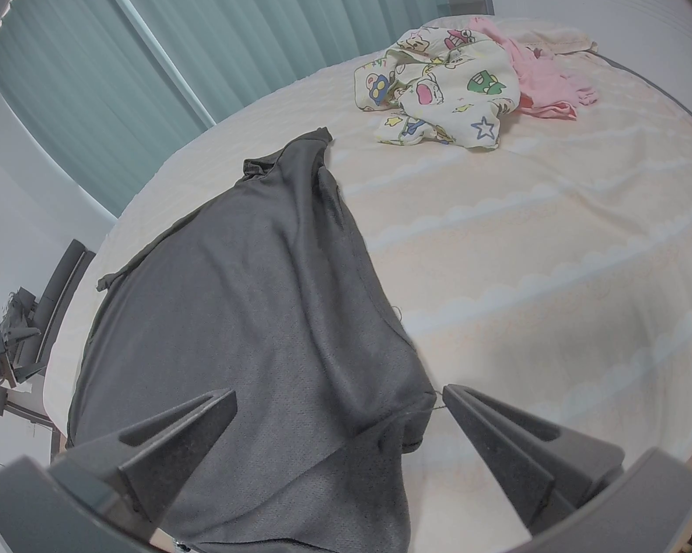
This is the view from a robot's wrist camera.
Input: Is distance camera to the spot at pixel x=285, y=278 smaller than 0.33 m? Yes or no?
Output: yes
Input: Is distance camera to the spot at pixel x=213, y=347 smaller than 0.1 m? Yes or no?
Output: no
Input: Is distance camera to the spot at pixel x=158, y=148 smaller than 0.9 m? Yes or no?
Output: no
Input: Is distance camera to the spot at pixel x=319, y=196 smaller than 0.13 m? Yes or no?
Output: no
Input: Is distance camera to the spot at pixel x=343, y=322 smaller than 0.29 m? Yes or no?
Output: yes
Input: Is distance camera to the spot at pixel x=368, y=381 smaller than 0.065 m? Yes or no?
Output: no
